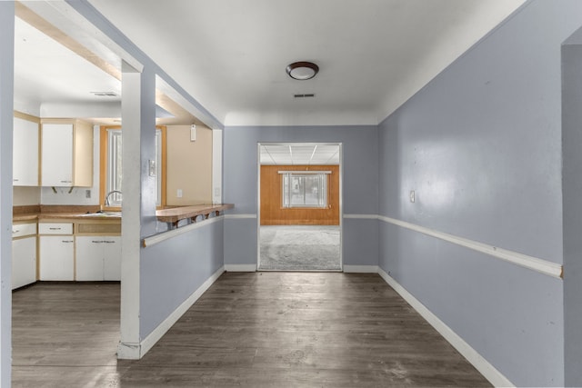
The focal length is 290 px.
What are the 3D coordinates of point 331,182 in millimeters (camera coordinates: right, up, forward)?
(1553, 454, 11039)

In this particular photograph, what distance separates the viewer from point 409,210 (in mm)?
3240

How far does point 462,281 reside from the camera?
2.20m

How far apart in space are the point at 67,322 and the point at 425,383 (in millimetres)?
3148

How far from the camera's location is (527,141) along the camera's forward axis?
156 cm

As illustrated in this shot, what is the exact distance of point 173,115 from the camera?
4066 millimetres

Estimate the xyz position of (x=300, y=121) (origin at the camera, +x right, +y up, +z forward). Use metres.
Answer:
(0.15, 1.15, 4.54)

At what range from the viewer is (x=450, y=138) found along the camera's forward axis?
7.75 feet

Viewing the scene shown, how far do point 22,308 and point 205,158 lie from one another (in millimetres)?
2728

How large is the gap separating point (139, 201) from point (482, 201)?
2446mm

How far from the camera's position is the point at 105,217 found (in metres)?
3.82

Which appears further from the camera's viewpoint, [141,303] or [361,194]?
[361,194]

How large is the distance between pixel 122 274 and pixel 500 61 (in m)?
2.96

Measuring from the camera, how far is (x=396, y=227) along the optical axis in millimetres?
3674

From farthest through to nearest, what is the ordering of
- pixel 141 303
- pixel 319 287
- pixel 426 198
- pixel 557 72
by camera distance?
pixel 319 287 → pixel 426 198 → pixel 141 303 → pixel 557 72

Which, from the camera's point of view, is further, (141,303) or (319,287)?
(319,287)

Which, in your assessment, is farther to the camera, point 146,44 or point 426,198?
point 426,198

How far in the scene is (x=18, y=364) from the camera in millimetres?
2076

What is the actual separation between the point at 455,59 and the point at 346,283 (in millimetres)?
2889

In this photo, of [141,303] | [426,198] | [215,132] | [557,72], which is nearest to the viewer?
[557,72]

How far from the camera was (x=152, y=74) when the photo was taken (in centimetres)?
235

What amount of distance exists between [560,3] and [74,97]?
15.6 ft

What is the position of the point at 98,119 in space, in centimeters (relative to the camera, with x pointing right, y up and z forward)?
(-276, 107, 413)
